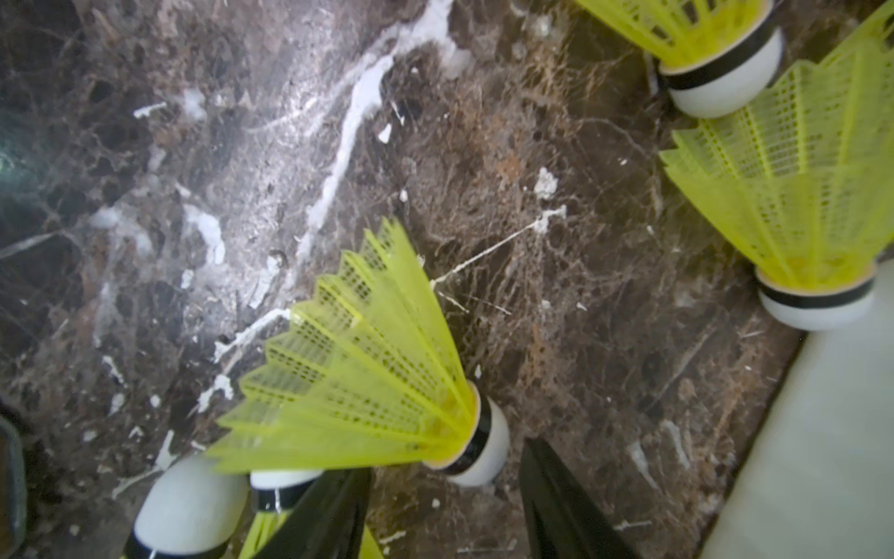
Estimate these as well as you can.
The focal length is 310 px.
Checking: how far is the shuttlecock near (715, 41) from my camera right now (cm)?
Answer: 8.8
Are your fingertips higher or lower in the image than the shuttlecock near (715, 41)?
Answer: lower
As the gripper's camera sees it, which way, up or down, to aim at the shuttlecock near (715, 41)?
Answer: up
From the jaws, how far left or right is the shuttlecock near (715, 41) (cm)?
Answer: right 7.5
